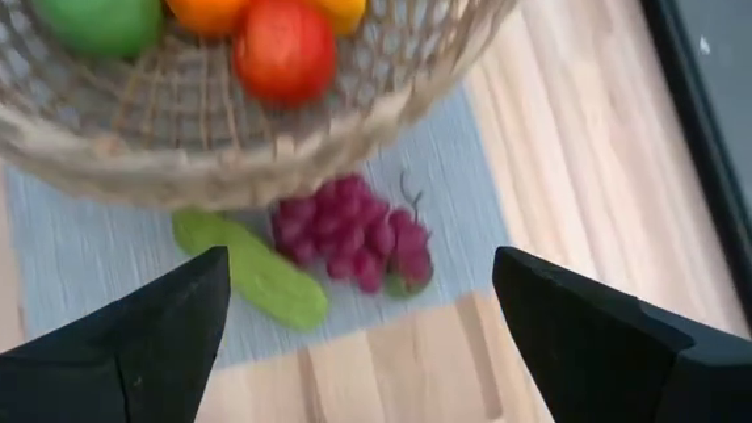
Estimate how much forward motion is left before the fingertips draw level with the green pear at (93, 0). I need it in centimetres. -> roughly 18.3 centimetres
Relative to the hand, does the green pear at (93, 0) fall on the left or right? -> left
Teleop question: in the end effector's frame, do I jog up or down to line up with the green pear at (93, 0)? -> up
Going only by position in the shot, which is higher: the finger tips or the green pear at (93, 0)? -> the green pear at (93, 0)
